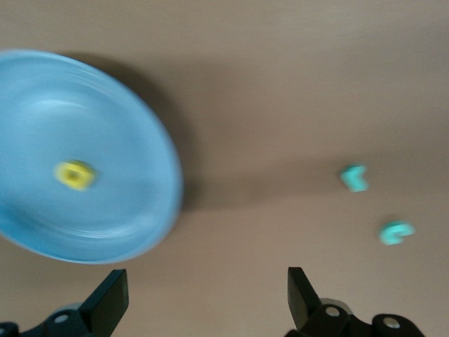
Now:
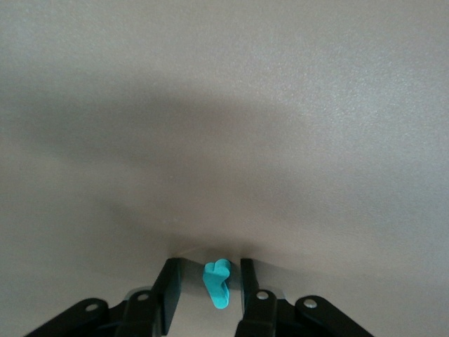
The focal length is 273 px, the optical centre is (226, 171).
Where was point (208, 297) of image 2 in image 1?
[344, 187]
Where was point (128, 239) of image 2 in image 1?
[291, 171]
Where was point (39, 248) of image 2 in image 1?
[241, 194]
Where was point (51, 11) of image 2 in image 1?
[217, 57]
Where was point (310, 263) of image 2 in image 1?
[407, 146]
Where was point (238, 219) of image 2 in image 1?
[356, 135]
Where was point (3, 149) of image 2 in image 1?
[207, 146]
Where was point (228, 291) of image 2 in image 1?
[359, 180]
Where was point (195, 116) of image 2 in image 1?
[315, 84]
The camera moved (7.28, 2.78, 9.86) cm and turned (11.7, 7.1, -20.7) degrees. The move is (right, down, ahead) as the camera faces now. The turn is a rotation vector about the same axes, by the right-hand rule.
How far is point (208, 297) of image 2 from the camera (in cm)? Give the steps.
In image 1: (344, 187)
Lens distortion: small
Without the rotation = (344, 187) rotated by (-11.7, -7.1, 20.7) degrees = (288, 277)
Parallax in x = 288 - 208 = 80 px
Pixels from centre = 288 - 226 = 62 px
Depth = (focal length * move right - pixels from centre * move ahead) / parallax = (273 * 7.28 - 62 * 9.86) / 80 = (1987.44 - 611.32) / 80 = 1376.12 / 80 = 17.2 cm
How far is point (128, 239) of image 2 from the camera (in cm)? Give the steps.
In image 1: (291, 171)
Lens distortion: small
Without the rotation = (291, 171) rotated by (-11.7, -7.1, 20.7) degrees = (244, 243)
Parallax in x = 244 - 128 = 116 px
Pixels from centre = 244 - 226 = 18 px
Depth = (focal length * move right - pixels from centre * move ahead) / parallax = (273 * 7.28 - 18 * 9.86) / 116 = (1987.44 - 177.48) / 116 = 1809.96 / 116 = 15.6 cm
